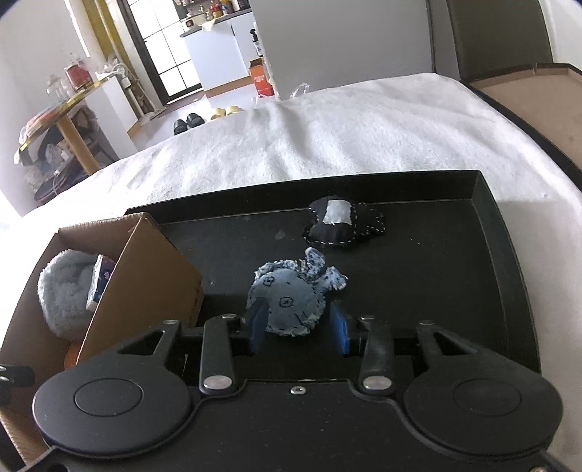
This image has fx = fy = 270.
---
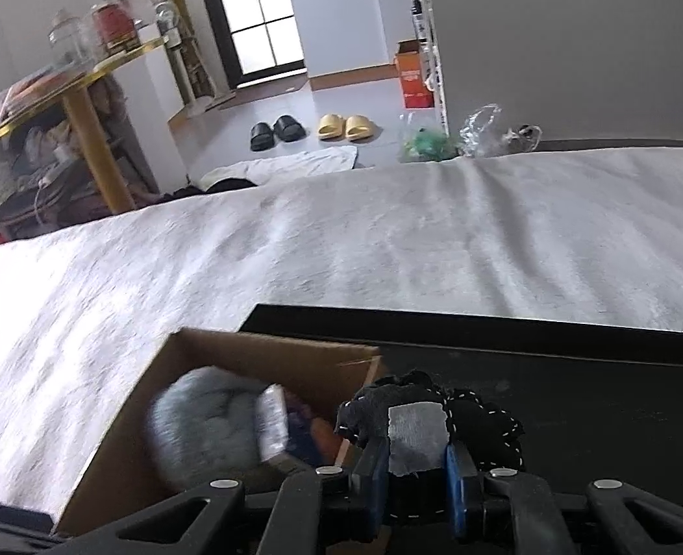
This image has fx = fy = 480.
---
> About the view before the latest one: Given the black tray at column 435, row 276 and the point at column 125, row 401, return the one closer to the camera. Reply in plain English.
Measured from the camera, the closer of the black tray at column 435, row 276 and the point at column 125, row 401 is the point at column 125, row 401.
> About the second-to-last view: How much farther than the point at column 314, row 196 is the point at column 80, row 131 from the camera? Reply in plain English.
The extra depth of the point at column 80, row 131 over the point at column 314, row 196 is 0.797m.
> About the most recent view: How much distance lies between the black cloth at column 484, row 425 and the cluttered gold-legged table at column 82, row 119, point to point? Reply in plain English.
A string stretched from the black cloth at column 484, row 425 to the cluttered gold-legged table at column 82, row 119 would measure 1.267m.
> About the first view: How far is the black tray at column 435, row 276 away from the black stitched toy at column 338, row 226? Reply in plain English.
From the black tray at column 435, row 276 to the black stitched toy at column 338, row 226 it is 0.084m.
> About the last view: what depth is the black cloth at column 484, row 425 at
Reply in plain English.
The distance between the lens and the black cloth at column 484, row 425 is 0.127m.
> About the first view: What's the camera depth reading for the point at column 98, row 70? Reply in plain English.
Relative to the camera, the point at column 98, row 70 sits at a depth of 1.844m.
